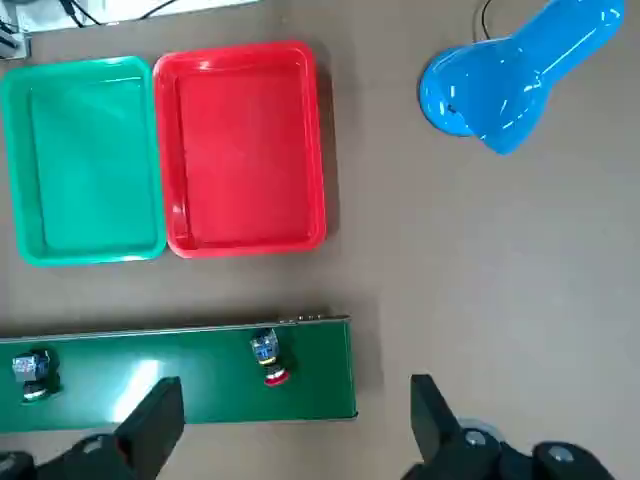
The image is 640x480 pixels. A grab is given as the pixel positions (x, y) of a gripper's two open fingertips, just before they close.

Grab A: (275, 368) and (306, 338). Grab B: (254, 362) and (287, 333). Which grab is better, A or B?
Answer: B

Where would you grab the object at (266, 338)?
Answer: [[252, 361], [291, 352]]

